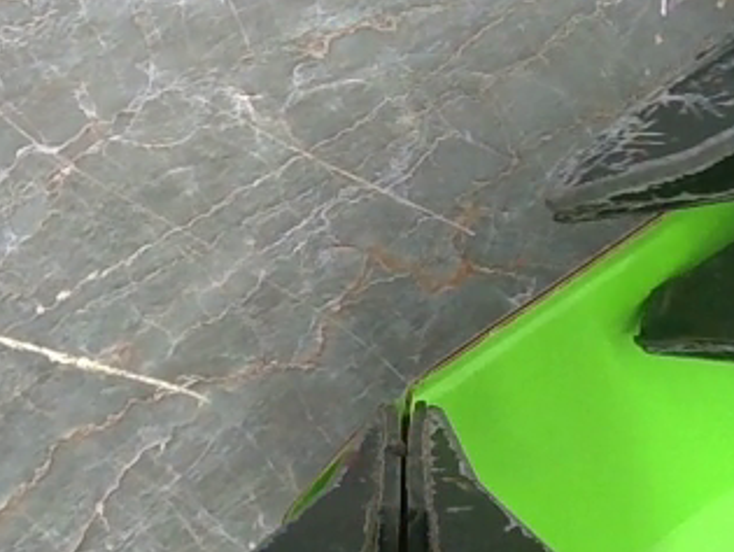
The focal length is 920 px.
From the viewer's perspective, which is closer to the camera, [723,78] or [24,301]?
[723,78]

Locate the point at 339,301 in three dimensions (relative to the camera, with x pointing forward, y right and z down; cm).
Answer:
(26.0, -0.8, 0.7)

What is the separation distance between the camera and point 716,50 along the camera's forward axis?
0.15 m

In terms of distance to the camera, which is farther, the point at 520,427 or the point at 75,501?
the point at 75,501

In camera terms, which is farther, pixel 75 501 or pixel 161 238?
pixel 161 238

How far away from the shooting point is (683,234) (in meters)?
0.17

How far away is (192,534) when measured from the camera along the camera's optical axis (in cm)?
23.9

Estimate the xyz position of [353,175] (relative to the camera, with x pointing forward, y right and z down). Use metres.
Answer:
(0.272, -0.004, -0.029)

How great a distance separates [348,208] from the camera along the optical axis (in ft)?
0.88

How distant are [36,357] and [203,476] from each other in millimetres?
57

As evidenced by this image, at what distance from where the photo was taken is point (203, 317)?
25.7cm

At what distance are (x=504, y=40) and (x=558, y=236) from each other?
0.219ft

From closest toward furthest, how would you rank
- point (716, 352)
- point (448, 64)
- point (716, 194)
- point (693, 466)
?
point (716, 194)
point (716, 352)
point (693, 466)
point (448, 64)

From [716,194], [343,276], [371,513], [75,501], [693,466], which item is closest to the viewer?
[371,513]

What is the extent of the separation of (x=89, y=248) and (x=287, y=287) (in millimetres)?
57

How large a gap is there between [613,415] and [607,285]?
0.03 meters

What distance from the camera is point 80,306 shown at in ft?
0.85

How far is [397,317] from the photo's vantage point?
0.26 metres

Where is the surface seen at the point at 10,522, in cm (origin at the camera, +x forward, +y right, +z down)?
(23.9, -9.2, 6.4)

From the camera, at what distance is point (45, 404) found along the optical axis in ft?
0.82

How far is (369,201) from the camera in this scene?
270 mm

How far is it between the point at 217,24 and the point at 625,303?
17.2 centimetres

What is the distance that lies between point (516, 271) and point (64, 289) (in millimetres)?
128
